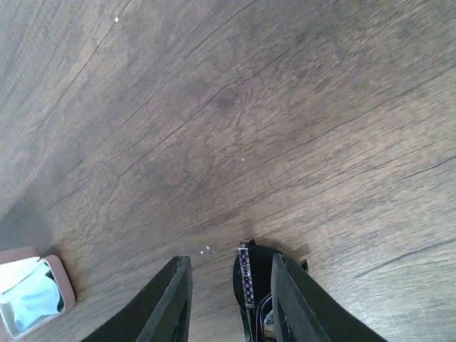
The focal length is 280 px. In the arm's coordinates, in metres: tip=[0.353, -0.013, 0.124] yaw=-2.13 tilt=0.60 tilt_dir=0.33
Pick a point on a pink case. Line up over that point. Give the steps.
Pink case: at (11, 256)
Where the gripper would land: (306, 210)
Gap right in the picture ≈ -0.303 m
Gap up in the picture ≈ -0.073 m
Picture right, in the arm's axes = (cos(yaw), sin(yaw)) = (cos(-2.13), sin(-2.13)) = (-0.531, -0.848)
Picture up, in the arm's axes = (-sin(yaw), cos(yaw)) = (0.848, -0.531)
Move = gap right * picture right + gap up * picture up = -0.303 * (-0.531, -0.848) + (-0.073) * (0.848, -0.531) = (0.099, 0.296) m
Goal = tip + move = (0.353, -0.013) + (0.099, 0.296) = (0.452, 0.283) m
Length of the move = sqrt(0.099^2 + 0.296^2) = 0.312 m
Lined up before moving (within 0.02 m)? 0.312 >= 0.02, so no
